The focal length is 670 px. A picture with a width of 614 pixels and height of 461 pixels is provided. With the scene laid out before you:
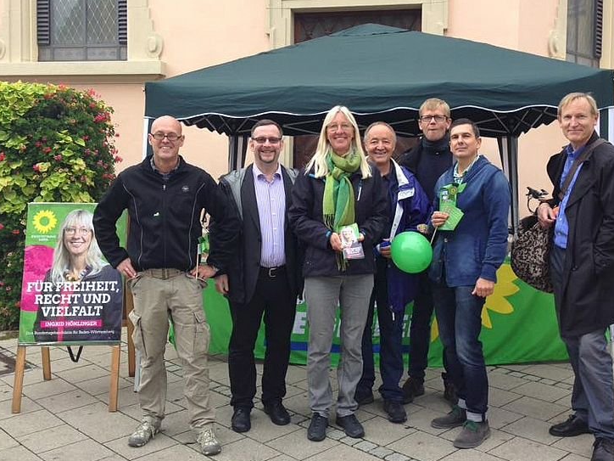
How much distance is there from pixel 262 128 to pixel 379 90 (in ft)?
3.39

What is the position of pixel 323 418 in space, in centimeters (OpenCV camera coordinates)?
(9, 106, 380)

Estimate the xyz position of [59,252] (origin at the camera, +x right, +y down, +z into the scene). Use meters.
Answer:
(-1.62, 0.14, 4.43)

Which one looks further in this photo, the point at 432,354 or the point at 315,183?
the point at 432,354

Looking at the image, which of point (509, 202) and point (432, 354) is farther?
point (432, 354)

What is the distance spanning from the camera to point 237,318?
12.8ft

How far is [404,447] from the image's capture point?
364 centimetres

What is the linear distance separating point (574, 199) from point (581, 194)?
0.04 m

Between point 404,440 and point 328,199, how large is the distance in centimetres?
141

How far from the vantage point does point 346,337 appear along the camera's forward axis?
3780 mm

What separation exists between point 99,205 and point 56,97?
112 inches

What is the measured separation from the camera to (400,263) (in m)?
3.75

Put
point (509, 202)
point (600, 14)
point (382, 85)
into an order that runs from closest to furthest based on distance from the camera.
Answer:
point (509, 202)
point (382, 85)
point (600, 14)

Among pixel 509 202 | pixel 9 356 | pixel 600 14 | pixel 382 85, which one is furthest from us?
pixel 600 14

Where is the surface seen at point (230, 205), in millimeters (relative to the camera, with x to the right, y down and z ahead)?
(-428, -142, 3747)

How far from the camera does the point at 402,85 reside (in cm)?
439

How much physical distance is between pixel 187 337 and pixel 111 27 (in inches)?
256

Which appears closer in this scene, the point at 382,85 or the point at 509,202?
the point at 509,202

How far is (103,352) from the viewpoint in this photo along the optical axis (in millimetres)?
5547

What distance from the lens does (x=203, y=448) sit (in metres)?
3.57

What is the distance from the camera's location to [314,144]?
8551 mm

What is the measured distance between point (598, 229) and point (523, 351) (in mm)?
1986

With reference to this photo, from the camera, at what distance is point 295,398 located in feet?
14.5
